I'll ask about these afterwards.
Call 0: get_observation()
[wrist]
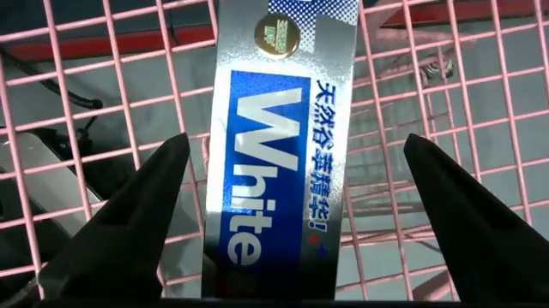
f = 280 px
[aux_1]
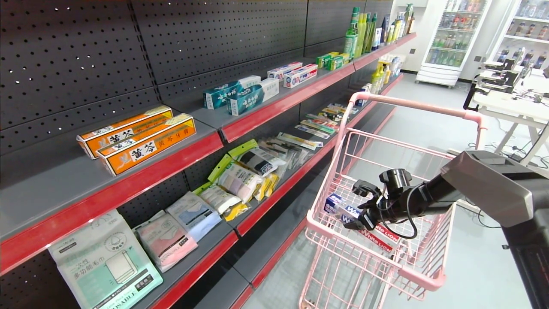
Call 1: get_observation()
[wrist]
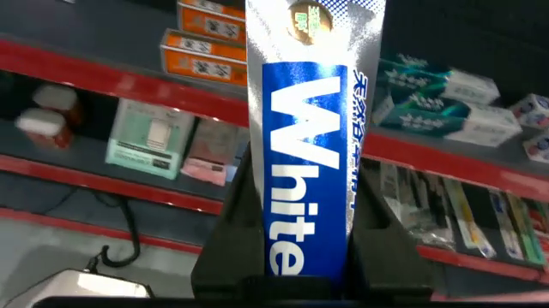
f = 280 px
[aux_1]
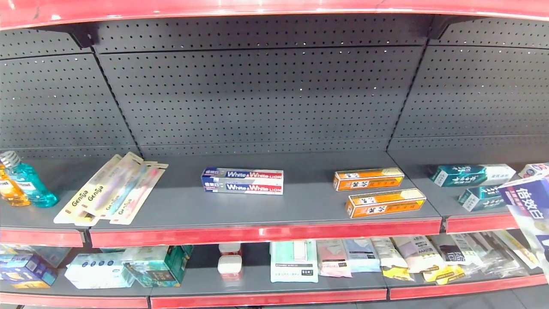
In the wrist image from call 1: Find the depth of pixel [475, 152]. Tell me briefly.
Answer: In camera coordinates, pixel [475, 152] has a depth of 42.6 centimetres.
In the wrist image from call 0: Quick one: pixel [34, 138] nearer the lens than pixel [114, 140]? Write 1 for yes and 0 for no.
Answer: 1
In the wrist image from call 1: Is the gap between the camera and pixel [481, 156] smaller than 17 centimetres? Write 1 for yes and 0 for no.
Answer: 0
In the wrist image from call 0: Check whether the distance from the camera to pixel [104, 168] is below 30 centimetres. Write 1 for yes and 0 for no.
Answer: 0
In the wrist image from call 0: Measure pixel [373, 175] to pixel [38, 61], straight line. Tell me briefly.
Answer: Pixel [38, 61] lies at a distance from pixel [373, 175] of about 92.1 centimetres.
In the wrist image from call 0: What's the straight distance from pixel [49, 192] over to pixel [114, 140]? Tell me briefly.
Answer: The real-world distance between pixel [49, 192] and pixel [114, 140] is approximately 23.5 centimetres.
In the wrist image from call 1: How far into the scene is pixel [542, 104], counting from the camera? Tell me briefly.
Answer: The estimated depth of pixel [542, 104] from the camera is 47.5 centimetres.
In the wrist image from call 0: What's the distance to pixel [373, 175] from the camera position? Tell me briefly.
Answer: Seen from the camera, pixel [373, 175] lies at a depth of 76.6 centimetres.
